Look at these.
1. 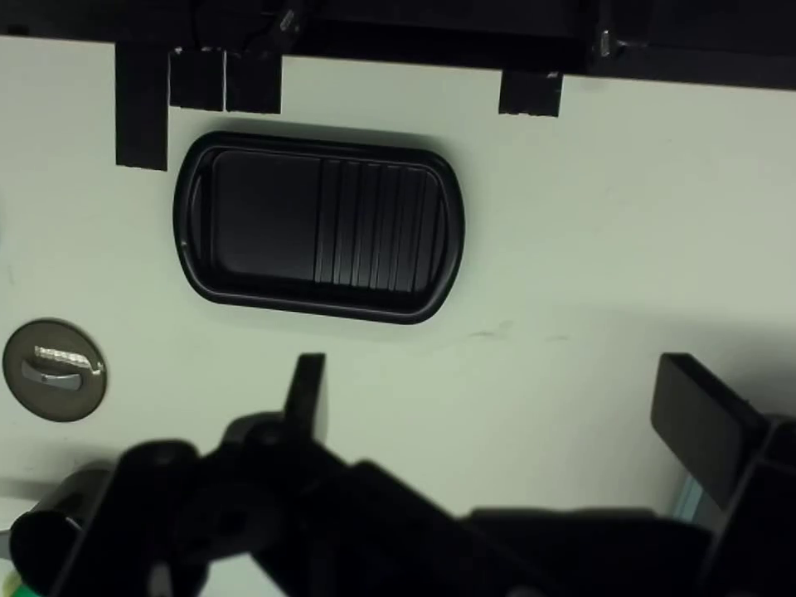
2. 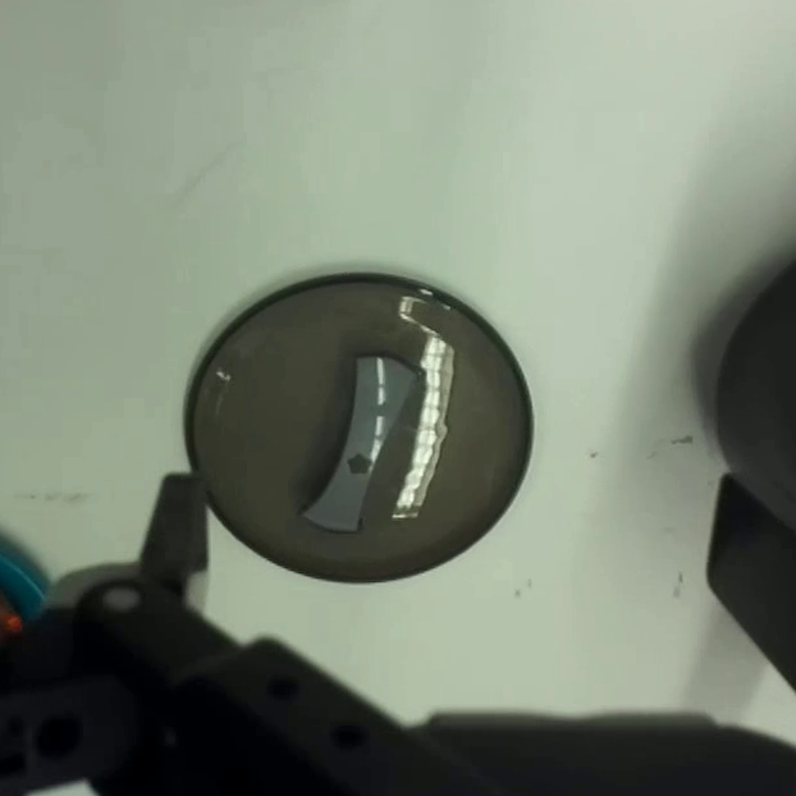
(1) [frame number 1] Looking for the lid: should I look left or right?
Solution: left
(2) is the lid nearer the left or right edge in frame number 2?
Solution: left
